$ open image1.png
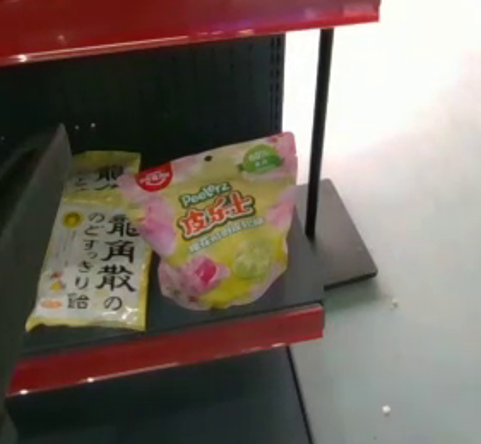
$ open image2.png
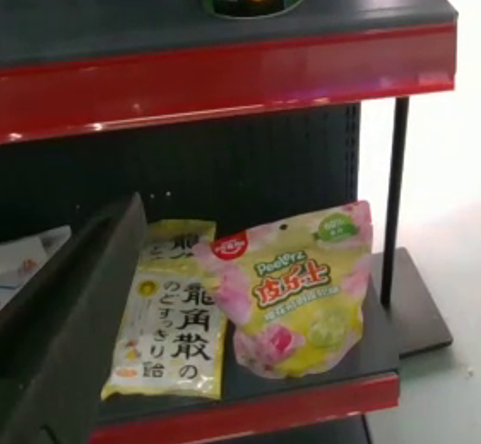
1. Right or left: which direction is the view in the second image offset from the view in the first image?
left
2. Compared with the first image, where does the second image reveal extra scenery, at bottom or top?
top
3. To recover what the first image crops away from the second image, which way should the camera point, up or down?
up
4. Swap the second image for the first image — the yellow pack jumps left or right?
left
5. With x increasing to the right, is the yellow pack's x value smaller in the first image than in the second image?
yes
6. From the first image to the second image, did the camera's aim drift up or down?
up
